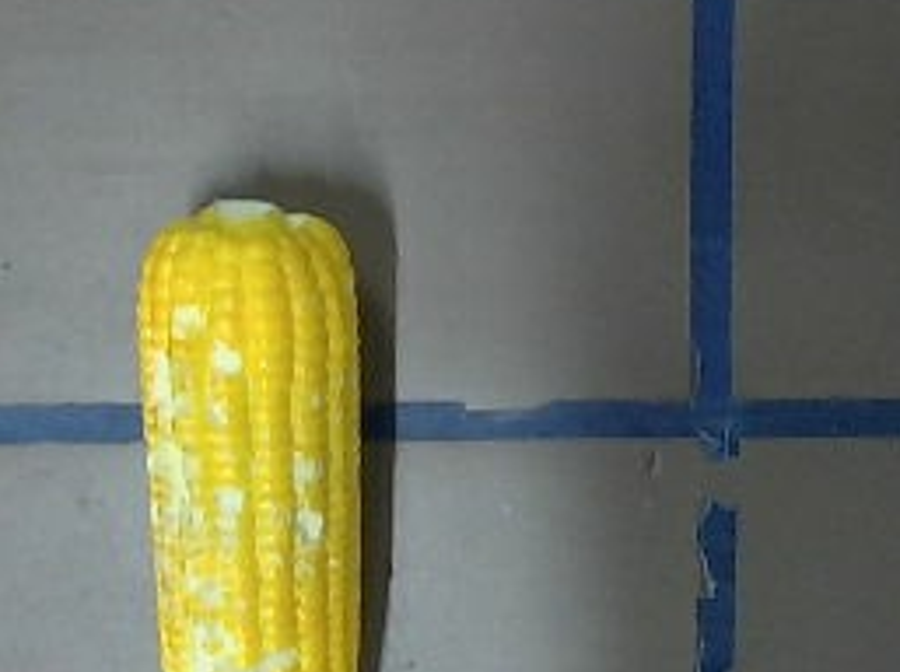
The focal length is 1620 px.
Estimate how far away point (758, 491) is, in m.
0.378
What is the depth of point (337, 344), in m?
0.346
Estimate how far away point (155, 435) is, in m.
0.338
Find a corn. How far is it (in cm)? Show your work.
Position in the image: (243, 285)
Edges: (157, 575), (360, 569)
Span in the image = √((360 − 157)² + (575 − 569)²) = 203 px
True span ≈ 4.3 cm
Distance = focal length × true span ÷ span in the image = 1620 × 4.3 ÷ 203 = 34.3 cm
